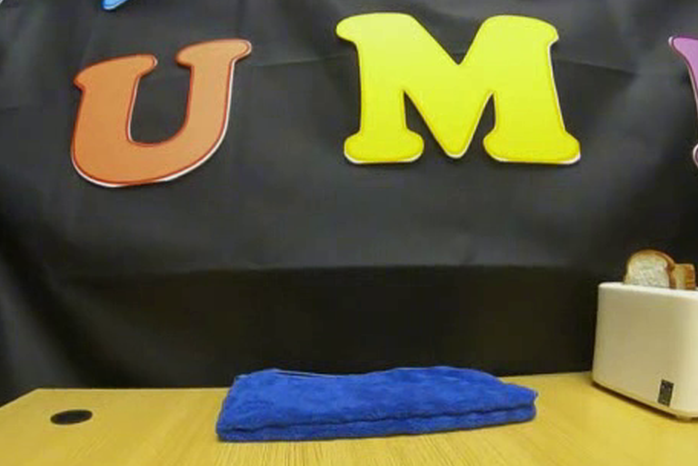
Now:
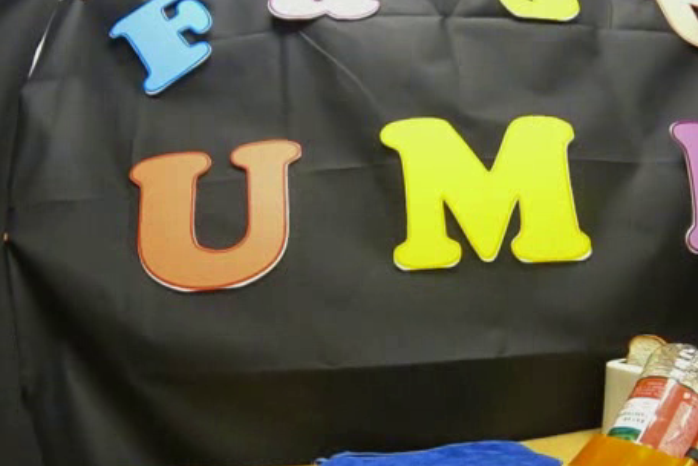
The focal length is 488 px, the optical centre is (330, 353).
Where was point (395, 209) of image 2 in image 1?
[349, 99]
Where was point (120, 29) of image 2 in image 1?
out of view
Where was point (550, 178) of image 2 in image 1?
[530, 75]
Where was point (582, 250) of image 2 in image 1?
[569, 153]
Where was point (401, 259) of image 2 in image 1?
[353, 151]
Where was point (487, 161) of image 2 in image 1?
[457, 55]
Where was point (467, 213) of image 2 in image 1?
[432, 106]
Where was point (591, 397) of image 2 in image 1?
[582, 329]
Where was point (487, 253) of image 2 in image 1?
[454, 148]
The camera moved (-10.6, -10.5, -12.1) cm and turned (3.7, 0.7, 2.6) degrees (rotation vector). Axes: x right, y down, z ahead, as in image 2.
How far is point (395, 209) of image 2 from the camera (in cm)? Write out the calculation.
In image 1: (349, 99)
Lens distortion: too large to triangulate
Depth by eye ≈ 77.2 cm
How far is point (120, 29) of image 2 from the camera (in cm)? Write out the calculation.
In image 1: out of view, so can't triangulate
Depth by eye ≈ 79.9 cm
